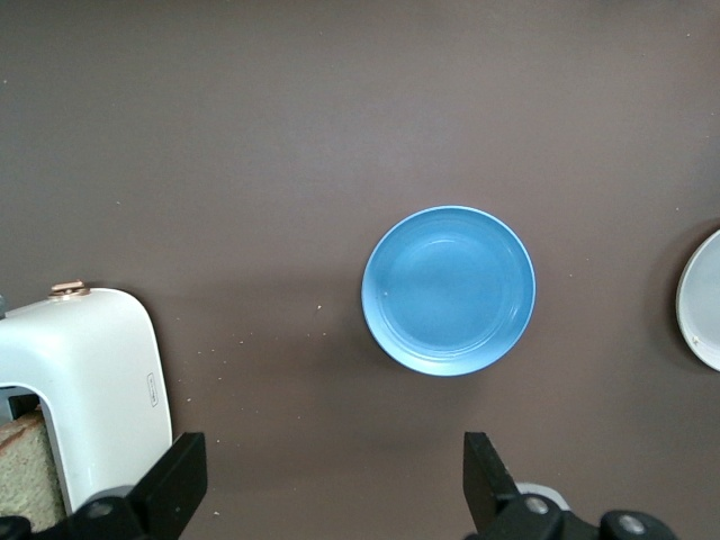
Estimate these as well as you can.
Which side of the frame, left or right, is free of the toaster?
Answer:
Right.
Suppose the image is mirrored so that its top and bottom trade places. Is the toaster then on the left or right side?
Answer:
Left.
